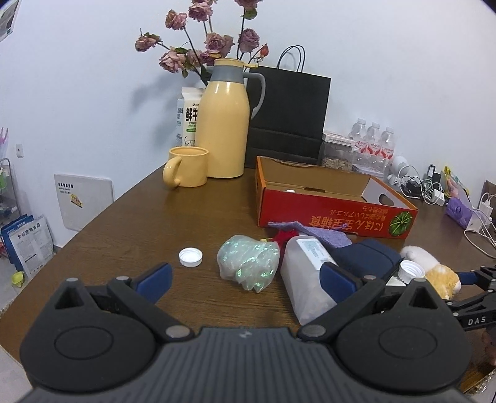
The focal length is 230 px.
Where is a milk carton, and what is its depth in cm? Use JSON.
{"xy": [188, 102], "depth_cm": 59.0}
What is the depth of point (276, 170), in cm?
57.6
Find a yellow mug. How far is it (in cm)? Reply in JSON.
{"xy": [185, 170], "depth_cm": 49.6}
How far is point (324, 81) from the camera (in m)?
0.593
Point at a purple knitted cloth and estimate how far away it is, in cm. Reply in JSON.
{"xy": [341, 240], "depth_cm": 36.0}
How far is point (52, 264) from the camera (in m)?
0.226
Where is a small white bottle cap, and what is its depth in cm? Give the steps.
Pixel: (190, 256)
Edges: (179, 257), (202, 257)
Span in the image = 202 - 179 = 23 px
Real span ≈ 3.0 cm
Depth = focal length × real span / span in the image = 230 × 3.0 / 23 = 30.0 cm
